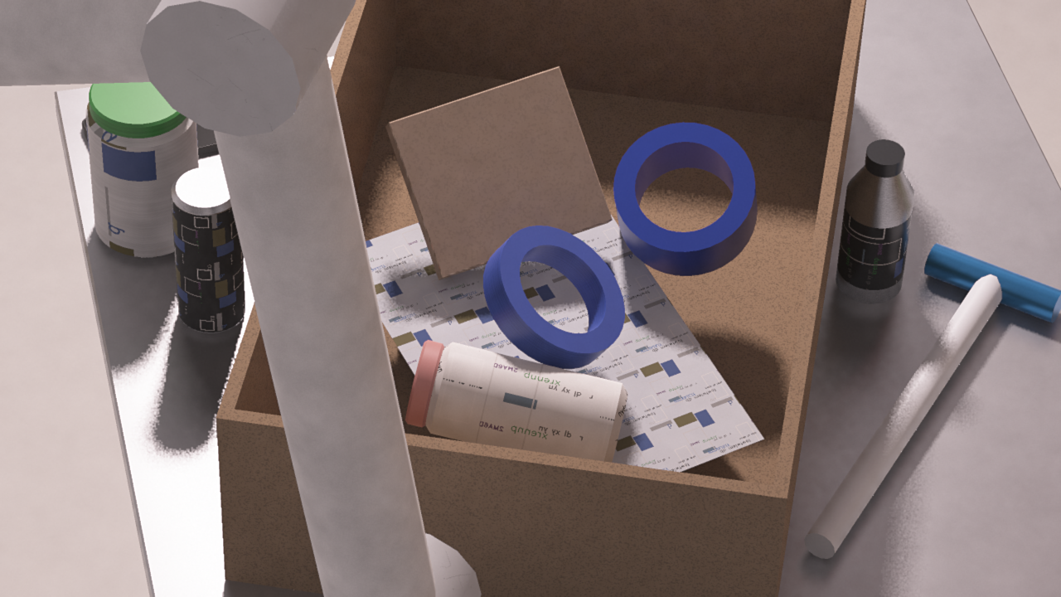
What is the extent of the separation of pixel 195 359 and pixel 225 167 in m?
0.668

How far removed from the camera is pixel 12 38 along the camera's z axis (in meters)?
2.014

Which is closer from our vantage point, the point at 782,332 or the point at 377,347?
the point at 377,347

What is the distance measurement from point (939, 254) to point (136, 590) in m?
1.280

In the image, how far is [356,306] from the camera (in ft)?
6.813

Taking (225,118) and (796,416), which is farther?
(796,416)

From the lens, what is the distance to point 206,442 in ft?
8.547

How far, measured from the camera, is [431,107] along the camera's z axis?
288.6 centimetres

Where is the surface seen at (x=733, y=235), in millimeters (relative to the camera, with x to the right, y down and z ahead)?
(155, -48, 2621)

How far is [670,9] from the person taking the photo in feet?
9.286

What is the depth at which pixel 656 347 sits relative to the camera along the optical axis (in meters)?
2.612

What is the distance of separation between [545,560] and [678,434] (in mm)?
183

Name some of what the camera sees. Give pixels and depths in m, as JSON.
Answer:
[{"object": "jar", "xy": [136, 165], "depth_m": 2.672}, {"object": "hammer", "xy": [929, 380], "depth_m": 2.638}]

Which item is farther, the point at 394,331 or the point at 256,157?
the point at 394,331

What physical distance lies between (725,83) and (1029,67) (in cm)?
158.6

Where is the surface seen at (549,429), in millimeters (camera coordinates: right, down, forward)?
(14, 94, 2486)

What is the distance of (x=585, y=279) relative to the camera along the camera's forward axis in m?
2.575

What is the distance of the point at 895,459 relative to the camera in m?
2.593
